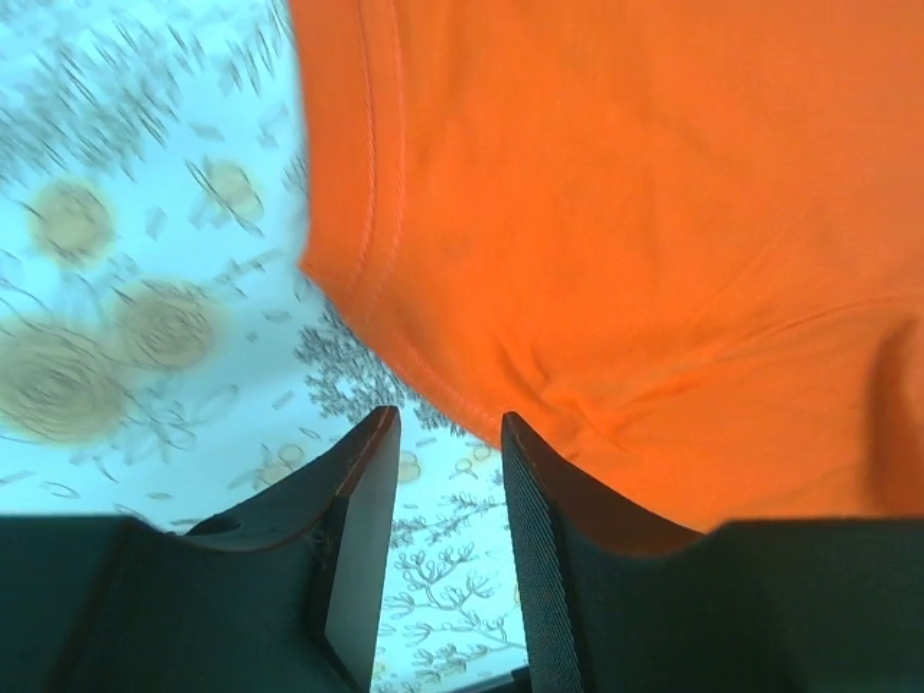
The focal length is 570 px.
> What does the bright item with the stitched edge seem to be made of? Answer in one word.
Fabric
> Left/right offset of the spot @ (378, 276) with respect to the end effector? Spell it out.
Twenty-one millimetres left
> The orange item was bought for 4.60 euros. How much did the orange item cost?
The orange item cost 4.60 euros.
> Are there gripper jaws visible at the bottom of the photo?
Yes, two dark ones.
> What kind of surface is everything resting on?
It's a pale surface printed with plant-like line drawings and yellowish round shapes.
